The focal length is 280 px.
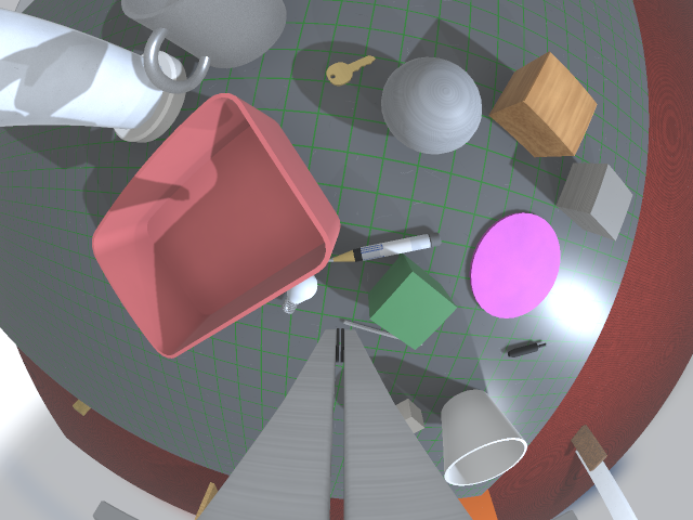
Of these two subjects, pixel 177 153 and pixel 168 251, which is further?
pixel 168 251

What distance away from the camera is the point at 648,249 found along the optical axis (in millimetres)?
995

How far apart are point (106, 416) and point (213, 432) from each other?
0.310 meters

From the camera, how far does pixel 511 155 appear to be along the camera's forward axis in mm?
191

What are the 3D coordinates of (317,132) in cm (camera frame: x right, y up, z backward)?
(-2.2, 9.7, -19.5)

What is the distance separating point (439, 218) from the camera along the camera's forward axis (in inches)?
8.28

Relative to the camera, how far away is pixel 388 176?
20.3 centimetres

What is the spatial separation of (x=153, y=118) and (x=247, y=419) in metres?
0.344

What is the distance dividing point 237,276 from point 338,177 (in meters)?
0.121

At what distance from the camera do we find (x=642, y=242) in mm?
986

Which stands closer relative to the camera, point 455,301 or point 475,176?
point 475,176

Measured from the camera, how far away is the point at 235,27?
0.125 m

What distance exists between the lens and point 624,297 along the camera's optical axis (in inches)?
43.10

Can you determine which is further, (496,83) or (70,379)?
(70,379)

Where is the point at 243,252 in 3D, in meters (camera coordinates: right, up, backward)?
(-0.088, 0.006, -0.223)

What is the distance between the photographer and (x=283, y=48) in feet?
0.571

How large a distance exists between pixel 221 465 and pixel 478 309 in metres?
0.457
